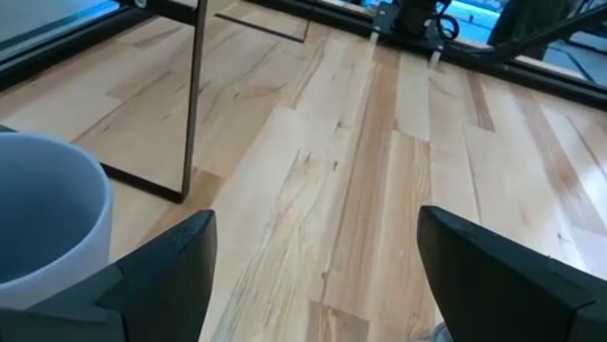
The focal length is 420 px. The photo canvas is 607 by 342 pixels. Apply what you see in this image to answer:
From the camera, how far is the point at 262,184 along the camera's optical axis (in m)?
0.356

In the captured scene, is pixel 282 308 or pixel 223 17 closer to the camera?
pixel 282 308

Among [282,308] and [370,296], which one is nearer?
[282,308]

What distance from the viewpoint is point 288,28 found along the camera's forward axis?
67.7 centimetres

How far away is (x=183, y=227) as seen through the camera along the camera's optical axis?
92mm

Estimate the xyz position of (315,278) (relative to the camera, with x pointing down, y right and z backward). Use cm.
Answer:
(7.3, 0.8, -29.3)

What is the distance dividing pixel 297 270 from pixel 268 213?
0.056 m

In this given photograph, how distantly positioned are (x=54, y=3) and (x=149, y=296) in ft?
10.223

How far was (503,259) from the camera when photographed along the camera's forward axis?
7.7 centimetres

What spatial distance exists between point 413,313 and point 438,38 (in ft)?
1.851

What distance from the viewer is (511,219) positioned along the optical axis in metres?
0.406

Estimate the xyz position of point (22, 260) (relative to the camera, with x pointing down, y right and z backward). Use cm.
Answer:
(4.8, -15.1, -21.8)

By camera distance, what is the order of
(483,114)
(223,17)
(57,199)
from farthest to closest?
(223,17) > (483,114) > (57,199)

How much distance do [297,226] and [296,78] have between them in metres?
0.260

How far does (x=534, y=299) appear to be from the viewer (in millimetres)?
68

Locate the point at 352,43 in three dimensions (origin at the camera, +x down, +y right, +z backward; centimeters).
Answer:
(-20.9, 8.0, -69.4)

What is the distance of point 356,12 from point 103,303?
79.7 cm

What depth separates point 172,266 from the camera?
0.074 metres

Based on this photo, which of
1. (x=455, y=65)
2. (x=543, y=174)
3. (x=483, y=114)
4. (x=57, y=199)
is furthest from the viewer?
(x=455, y=65)

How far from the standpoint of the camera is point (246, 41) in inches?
23.30

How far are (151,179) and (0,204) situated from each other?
5.32 inches

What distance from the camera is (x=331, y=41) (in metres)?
0.675

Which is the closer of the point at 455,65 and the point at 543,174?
the point at 543,174
